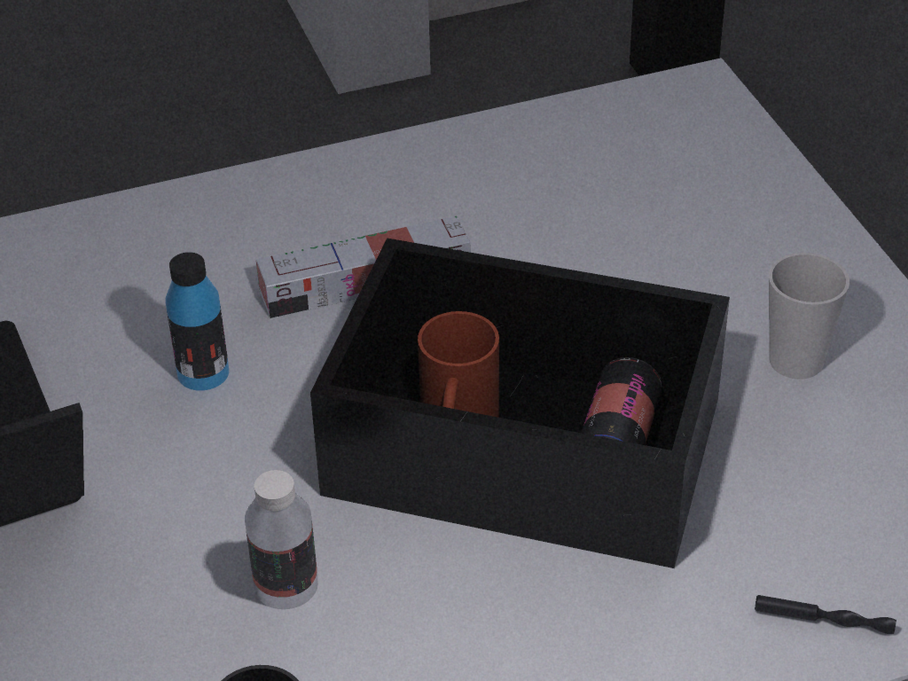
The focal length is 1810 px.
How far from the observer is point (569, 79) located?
3.218m

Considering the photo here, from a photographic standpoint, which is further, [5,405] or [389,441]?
[5,405]

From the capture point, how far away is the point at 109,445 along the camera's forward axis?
155.6cm

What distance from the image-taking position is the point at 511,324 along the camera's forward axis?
5.180 feet

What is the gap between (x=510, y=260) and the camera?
1544mm

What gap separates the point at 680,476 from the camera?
1.373 metres

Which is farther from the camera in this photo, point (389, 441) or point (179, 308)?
point (179, 308)

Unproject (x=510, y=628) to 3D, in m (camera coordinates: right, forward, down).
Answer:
(0.044, 1.403, 0.224)

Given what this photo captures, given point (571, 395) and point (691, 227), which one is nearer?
point (571, 395)

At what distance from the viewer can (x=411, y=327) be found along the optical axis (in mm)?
1615

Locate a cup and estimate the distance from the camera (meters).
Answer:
(803, 311), 1.538 meters

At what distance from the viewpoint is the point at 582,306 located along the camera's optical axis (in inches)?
60.67

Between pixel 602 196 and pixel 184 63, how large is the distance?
1.645 metres

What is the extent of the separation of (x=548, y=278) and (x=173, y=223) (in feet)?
1.443

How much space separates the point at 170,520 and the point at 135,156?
5.490ft

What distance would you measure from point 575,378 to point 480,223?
0.242 meters

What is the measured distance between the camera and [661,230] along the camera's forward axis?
176.1 centimetres

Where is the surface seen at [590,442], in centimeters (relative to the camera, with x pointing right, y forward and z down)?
(10.4, 138.3, 7.8)

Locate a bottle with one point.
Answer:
(281,543)
